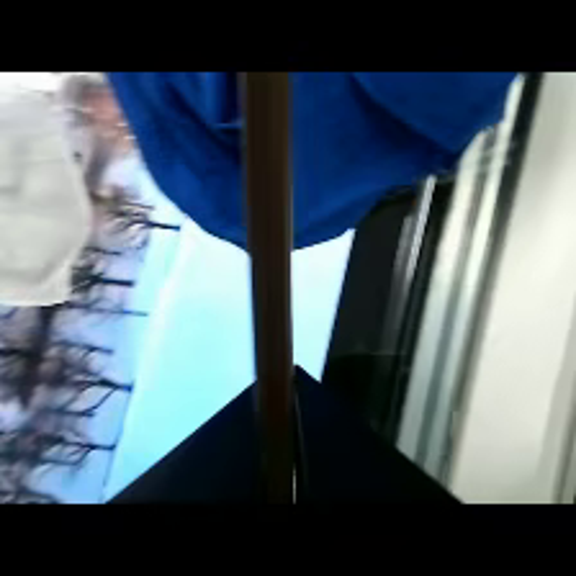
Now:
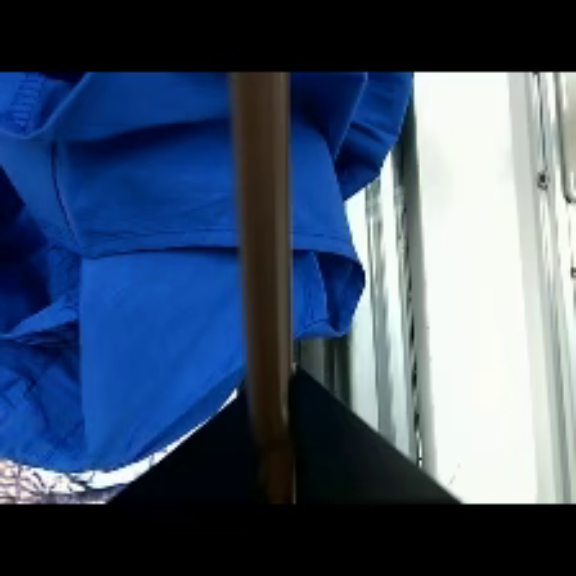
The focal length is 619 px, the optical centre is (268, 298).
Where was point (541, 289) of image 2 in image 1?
out of view
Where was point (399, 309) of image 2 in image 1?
[489, 203]
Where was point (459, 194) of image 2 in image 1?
[559, 124]
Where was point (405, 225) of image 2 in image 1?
[509, 138]
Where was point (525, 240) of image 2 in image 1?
out of view
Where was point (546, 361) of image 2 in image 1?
out of view
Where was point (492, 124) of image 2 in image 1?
out of view
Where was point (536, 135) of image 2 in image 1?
out of view
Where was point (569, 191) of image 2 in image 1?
out of view
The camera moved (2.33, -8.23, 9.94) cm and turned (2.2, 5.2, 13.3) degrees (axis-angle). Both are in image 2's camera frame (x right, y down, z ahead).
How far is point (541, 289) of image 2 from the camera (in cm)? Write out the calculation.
Same point in image 1: out of view, so can't triangulate
Depth by eye: about 34.9 cm
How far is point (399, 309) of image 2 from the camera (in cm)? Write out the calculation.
Same point in image 1: (489, 203)
Lens distortion: small
With the camera's turn undone = (489, 203) rotated by (-2.2, -5.2, -13.3) degrees = (403, 189)
Disparity in y = 189 - 309 = -120 px
Pixels from centre = 189 - 298 = -109 px
Depth = (focal length * move down - pixels from centre * move ahead) / disparity = (619 * (-8.23) - (-109) * 9.94) / (-120) = (-5094.37 - (-1083.46)) / (-120) = -4010.91 / (-120) = 33.4 cm
